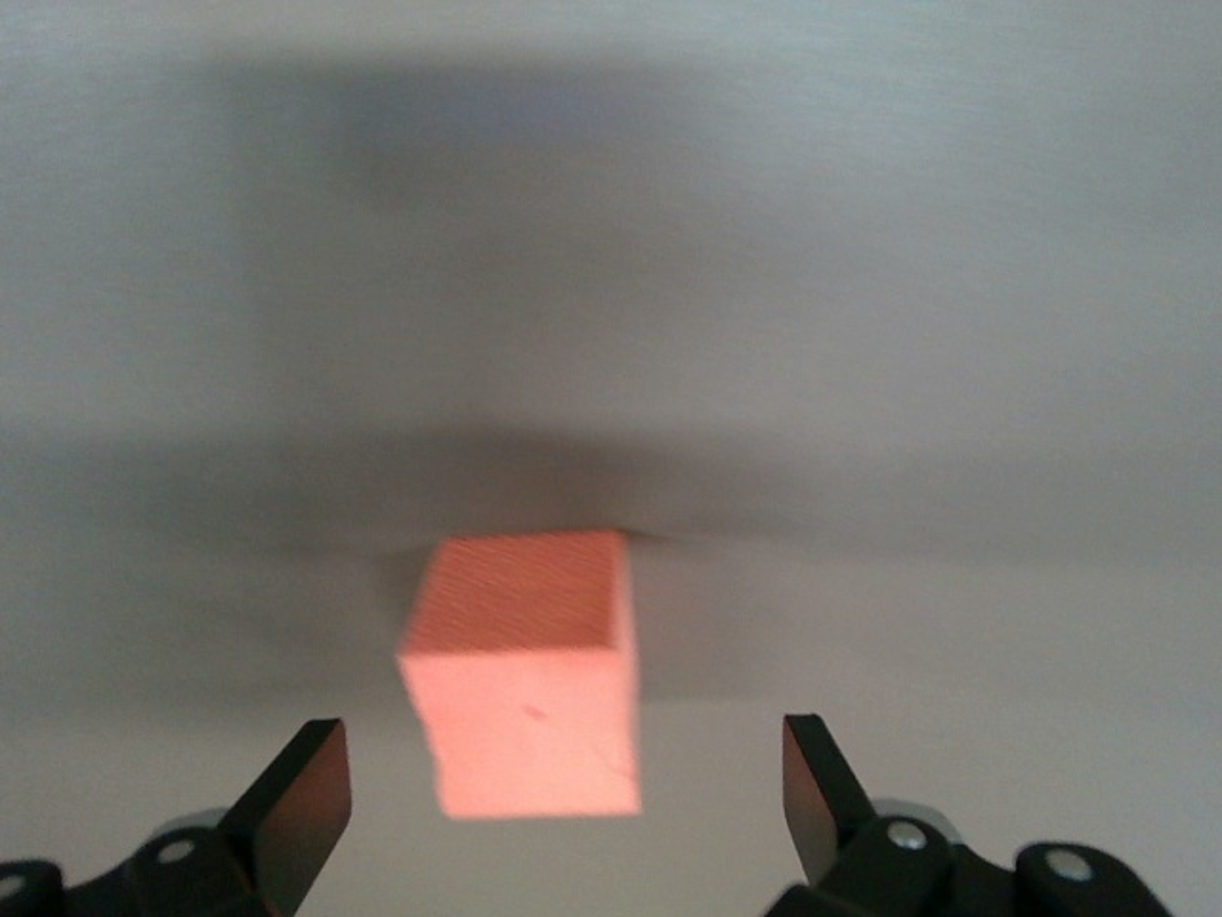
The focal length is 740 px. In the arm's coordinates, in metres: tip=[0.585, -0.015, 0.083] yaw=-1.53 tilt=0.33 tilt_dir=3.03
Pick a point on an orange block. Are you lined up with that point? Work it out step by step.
Orange block: at (520, 640)
Spot straight below the gripper: (590, 553)
Offset right in the picture ~ -0.017 m
Offset up in the picture ~ -0.008 m
Picture right, in the arm's axes = (cos(yaw), sin(yaw)) = (cos(-1.53), sin(-1.53)) = (0.041, -0.999)
Picture up, in the arm's axes = (-sin(yaw), cos(yaw)) = (0.999, 0.041)
Move = offset right * picture right + offset up * picture up = -0.017 * (0.041, -0.999) + (-0.008) * (0.999, 0.041) = (-0.009, 0.017) m
New position = tip + move = (0.585, -0.015) + (-0.009, 0.017) = (0.576, 0.002) m
Distance to move = sqrt((-0.009)**2 + 0.017**2) = 0.019 m
Lined up (within 0.02 m)? 0.019 < 0.02, so yes
